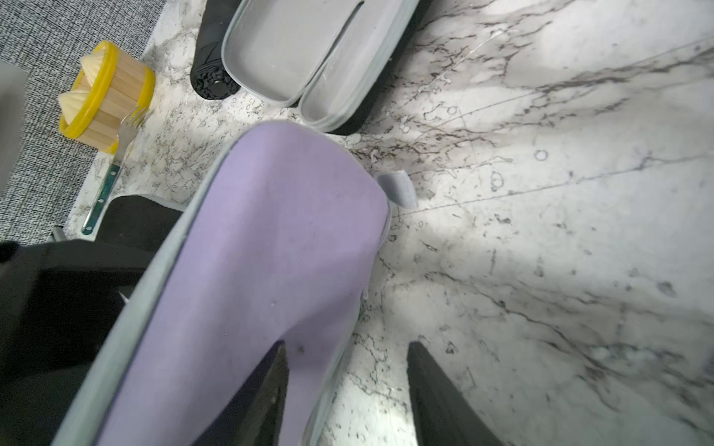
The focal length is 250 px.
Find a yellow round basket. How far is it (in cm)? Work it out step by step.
Pixel: (122, 87)
Opposite edges: (79, 141), (133, 58)
Apparent span = √((133 − 79)² + (141 − 58)²) = 99 px
True span ≈ 15.4 cm
Depth = focal length × true span / apparent span = 250 × 15.4 / 99 = 38.9 cm
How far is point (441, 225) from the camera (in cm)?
14.3
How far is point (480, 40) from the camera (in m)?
0.16
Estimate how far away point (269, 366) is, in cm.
8.0
